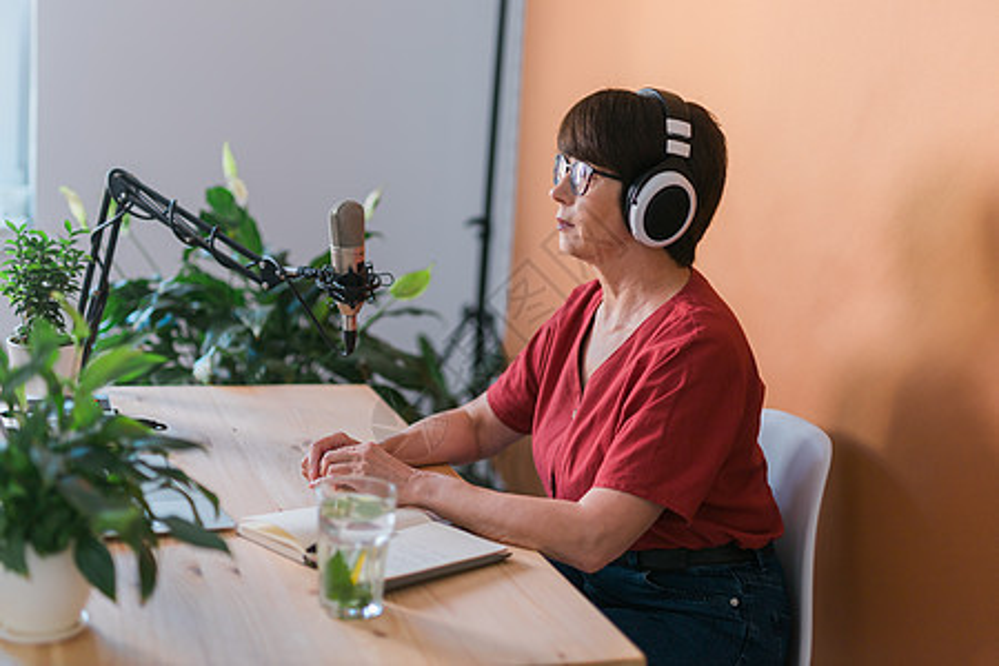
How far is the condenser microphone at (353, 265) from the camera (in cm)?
144.8
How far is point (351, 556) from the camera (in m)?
1.125
